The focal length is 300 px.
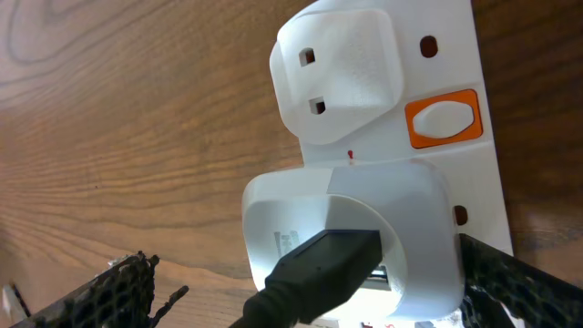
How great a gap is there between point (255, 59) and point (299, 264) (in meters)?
0.122

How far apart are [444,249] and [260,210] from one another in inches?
2.10

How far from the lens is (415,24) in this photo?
92mm

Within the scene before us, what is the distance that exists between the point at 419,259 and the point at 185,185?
6.56 inches

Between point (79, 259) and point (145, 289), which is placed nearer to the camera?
point (145, 289)

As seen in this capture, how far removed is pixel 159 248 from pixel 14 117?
0.906 ft

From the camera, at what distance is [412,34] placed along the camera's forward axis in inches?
3.65

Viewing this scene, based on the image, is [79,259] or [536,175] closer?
[536,175]

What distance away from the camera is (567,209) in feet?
0.329

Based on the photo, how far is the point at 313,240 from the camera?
0.074 meters

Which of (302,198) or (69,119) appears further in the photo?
(69,119)

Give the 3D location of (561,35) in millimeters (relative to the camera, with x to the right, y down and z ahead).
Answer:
(87, -41, 94)

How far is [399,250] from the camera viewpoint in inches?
2.89

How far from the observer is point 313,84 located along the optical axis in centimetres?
10.9

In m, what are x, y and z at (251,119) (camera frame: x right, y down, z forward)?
(-0.020, -0.024, 0.164)

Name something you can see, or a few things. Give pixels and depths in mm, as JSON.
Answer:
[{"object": "white adapter", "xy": [346, 223], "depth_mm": 79}, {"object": "orange switch", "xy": [444, 120], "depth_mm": 94}]

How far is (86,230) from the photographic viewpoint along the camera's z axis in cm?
29.7

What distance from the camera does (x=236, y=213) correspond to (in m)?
0.183
